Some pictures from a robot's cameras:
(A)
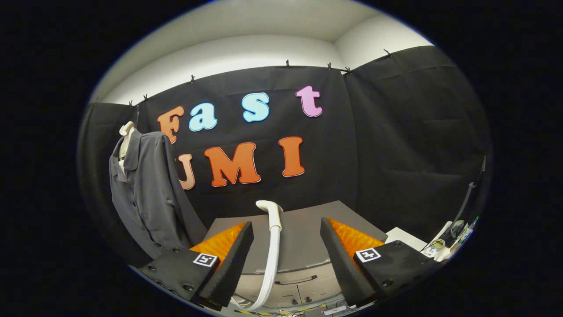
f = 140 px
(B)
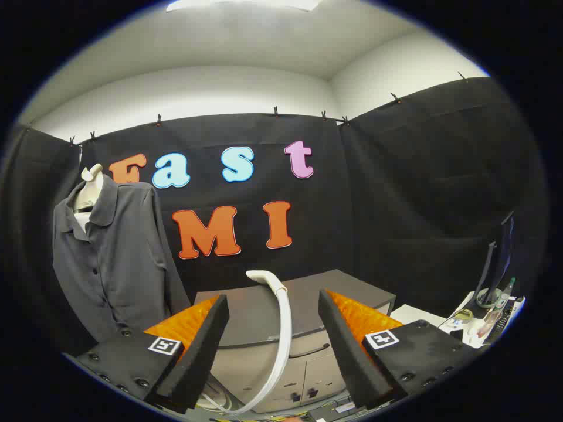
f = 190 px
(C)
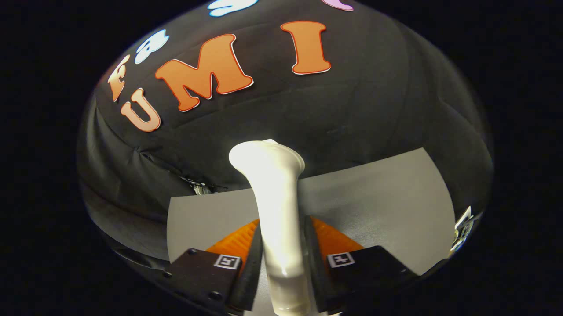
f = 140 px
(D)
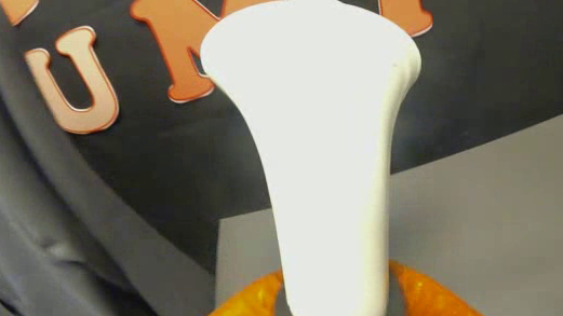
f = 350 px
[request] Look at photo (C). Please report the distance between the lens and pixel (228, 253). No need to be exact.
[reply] 7 cm
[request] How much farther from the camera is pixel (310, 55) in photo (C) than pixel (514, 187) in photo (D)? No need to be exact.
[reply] 6 cm
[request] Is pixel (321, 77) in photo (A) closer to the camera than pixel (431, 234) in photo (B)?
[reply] no
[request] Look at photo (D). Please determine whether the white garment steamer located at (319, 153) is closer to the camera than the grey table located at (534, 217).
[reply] yes
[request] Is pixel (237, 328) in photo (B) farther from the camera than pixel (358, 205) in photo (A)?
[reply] no
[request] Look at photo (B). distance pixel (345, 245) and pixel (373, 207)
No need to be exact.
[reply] 39 cm
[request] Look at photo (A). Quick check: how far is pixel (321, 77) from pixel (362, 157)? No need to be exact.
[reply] 91 cm
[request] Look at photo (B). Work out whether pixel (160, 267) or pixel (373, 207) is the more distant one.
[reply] pixel (373, 207)
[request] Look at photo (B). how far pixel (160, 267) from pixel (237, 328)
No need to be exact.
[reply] 27 cm
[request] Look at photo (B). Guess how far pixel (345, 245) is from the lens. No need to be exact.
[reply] 136 cm
